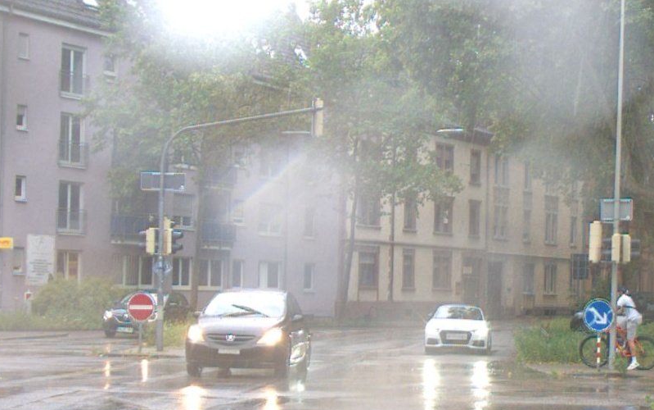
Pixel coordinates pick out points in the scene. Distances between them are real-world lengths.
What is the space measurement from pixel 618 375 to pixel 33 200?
34.2m

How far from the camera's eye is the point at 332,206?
72656 millimetres

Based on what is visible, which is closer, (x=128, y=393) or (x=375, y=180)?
(x=128, y=393)

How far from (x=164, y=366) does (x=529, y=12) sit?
40.8 ft

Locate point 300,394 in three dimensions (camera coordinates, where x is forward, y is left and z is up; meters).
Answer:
(18.46, 0.37, -2.51)

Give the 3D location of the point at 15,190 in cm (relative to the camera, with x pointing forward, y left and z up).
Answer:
(5491, 1253, 49)

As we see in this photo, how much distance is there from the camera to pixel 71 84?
57675 millimetres

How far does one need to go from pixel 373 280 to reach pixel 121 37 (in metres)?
25.9

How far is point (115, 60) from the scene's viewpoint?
197 feet

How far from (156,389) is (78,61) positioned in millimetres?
31270

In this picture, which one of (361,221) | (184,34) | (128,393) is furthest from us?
(361,221)

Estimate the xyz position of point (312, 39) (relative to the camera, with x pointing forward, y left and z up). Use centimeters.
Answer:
(6664, 70, 778)

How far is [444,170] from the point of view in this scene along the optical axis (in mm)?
68791

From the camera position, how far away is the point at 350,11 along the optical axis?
64594mm

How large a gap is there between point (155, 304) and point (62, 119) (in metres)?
28.4

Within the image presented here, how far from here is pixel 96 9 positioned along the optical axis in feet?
194

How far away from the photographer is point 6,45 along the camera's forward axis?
5474 cm

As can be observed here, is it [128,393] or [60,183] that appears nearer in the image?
[128,393]

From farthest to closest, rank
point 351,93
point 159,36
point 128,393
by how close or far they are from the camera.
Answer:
point 351,93
point 159,36
point 128,393

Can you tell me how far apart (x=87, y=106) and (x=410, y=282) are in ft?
102

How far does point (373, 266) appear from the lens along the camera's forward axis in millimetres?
76194

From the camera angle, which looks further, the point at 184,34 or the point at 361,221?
the point at 361,221

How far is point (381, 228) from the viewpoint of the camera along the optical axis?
250 ft
